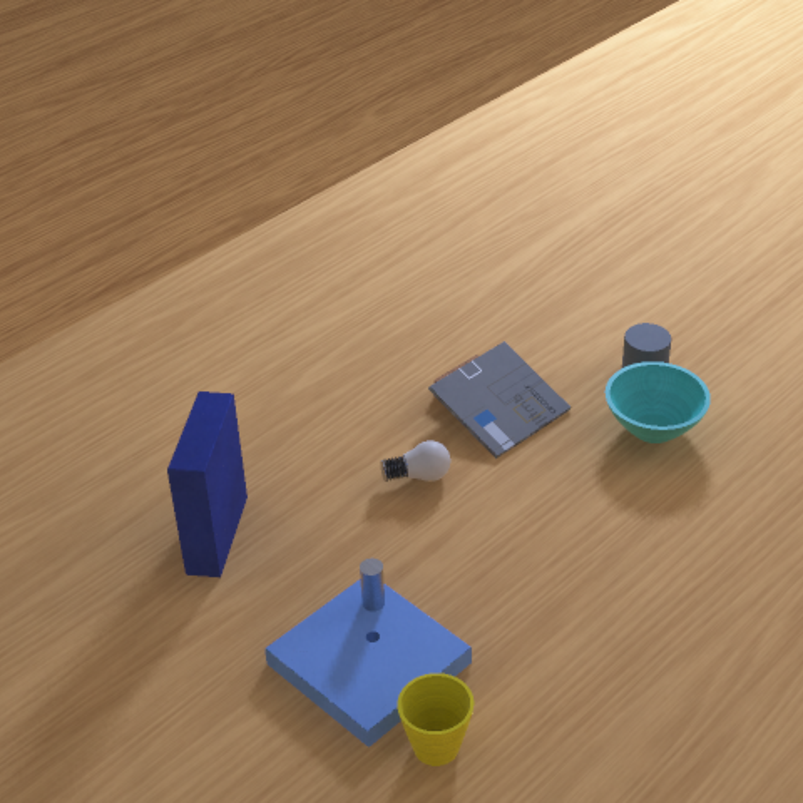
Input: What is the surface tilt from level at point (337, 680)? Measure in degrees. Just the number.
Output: 0
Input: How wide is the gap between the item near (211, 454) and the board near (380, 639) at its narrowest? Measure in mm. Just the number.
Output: 80
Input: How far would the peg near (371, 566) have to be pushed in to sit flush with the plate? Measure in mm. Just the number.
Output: 35
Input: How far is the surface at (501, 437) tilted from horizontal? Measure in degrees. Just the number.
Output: 18
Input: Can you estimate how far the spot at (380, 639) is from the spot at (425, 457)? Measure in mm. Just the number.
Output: 165
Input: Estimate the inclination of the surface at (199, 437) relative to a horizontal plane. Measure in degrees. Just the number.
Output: 0
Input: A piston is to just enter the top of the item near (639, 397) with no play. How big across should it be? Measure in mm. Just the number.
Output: 73
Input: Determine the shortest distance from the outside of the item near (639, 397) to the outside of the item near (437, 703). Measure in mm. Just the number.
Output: 275
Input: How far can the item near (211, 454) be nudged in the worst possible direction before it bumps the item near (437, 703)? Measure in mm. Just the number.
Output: 183
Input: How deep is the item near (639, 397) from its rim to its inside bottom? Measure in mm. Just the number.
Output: 32
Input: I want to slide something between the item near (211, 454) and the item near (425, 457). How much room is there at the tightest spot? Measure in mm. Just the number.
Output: 97
